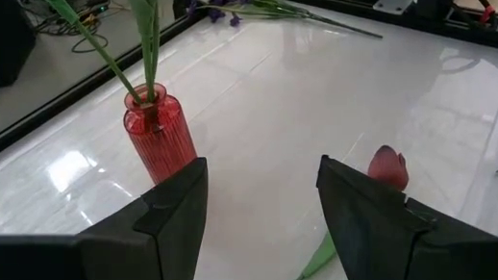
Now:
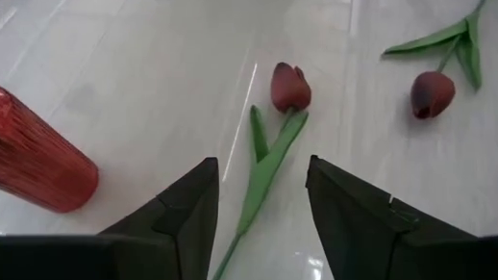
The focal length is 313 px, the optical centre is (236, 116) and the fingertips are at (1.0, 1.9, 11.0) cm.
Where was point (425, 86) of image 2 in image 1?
out of view
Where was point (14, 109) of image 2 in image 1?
[178, 115]
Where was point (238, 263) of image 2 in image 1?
out of view
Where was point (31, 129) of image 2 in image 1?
[180, 132]
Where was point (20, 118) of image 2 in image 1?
[178, 122]
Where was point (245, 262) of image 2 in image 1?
out of view
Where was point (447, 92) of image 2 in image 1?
out of view
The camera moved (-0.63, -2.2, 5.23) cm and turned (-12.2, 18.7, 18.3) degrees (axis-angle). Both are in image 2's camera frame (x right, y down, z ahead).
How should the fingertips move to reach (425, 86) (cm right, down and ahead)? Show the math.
Match in image 1: out of view, so can't triangulate
Depth ≈ 28.0 cm
Right of the camera ≈ 17.1 cm
Down from the camera ≈ -2.7 cm
Offset = (right, down, depth) − fingertips = (17.1, -2.7, 28.0) − (1.0, 1.9, 11.0) = (16.1, -4.6, 17.0) cm
Would the fingertips close on that exact spot? no
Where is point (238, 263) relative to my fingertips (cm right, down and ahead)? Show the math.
Match in image 1: out of view, so can't triangulate
Depth ≈ 24.2 cm
Right of the camera = (x − centre x) × depth / focal length = (238 − 236) × 24.2 / 313 = 0.2 cm
Down from the camera = (y − centre y) × depth / focal length = (263 − 116) × 24.2 / 313 = 11.4 cm
Offset = (right, down, depth) − fingertips = (0.2, 11.4, 24.2) − (1.0, 1.9, 11.0) = (-0.8, 9.5, 13.2) cm
Would the fingertips close on that exact spot? no
